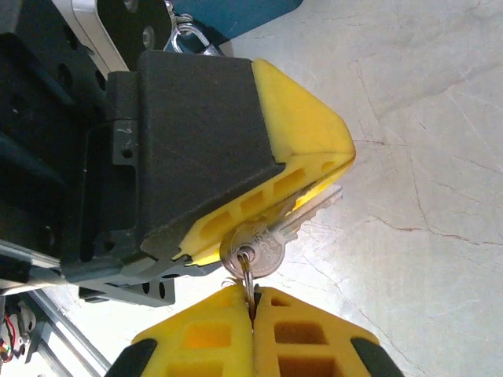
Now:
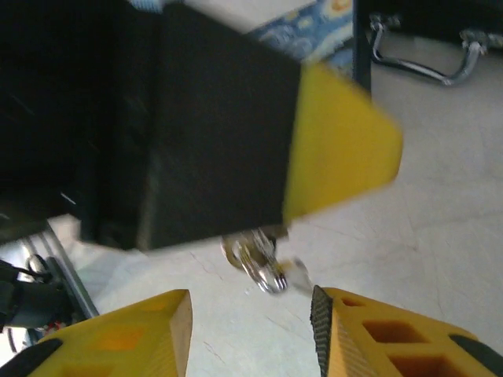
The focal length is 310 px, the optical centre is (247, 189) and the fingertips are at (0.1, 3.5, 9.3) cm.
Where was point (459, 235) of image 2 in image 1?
[435, 110]
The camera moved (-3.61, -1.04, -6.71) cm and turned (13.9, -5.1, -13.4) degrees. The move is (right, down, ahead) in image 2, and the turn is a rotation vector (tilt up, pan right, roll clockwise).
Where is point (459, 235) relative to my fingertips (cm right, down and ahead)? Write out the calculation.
In image 1: (435, 110)
Lens distortion: small
Without the rotation = (435, 110) rotated by (-13.9, 5.1, 13.4) degrees = (477, 234)
Shift in x = 477 - 459 = 18 px
Pixels from centre = 477 - 247 = 230 px
Depth = (focal length · move right - pixels from centre · move ahead) / shift = (310 · (-3.61) - 230 · (-6.71)) / 18 = (-1119.1 - (-1543.3)) / 18 = 424.2 / 18 = 23.6 cm
Right of the camera ≈ 16.3 cm
Down from the camera ≈ 3.5 cm
Offset = (right, down, depth) - fingertips = (16.3, 3.5, 23.6) - (0.1, 3.5, 9.3) = (16.2, 0.0, 14.3) cm
Would closing now pinch that exact spot? no
